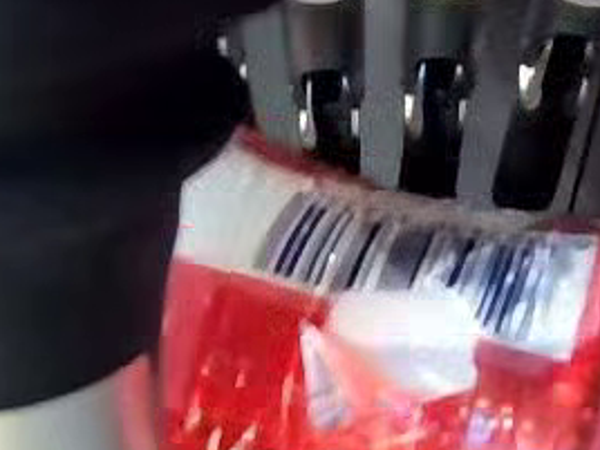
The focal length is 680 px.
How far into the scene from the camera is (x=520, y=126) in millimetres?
140

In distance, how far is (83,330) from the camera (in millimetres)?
68

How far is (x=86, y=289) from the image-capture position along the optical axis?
0.215ft

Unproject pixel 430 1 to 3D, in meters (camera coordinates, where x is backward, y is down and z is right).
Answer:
(-0.126, -0.041, 0.024)

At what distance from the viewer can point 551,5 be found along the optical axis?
0.401 ft

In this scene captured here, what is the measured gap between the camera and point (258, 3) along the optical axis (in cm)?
6.3

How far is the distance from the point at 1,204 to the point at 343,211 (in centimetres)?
7.7

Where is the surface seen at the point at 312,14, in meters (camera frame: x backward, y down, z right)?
(-0.135, -0.041, 0.003)

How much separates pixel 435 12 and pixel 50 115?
9.2 centimetres

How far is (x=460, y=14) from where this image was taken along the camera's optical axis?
12.8cm

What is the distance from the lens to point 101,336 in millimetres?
70

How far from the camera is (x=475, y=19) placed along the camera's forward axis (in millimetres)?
129

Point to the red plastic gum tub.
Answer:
[406, 419]

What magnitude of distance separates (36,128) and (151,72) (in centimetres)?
1.0
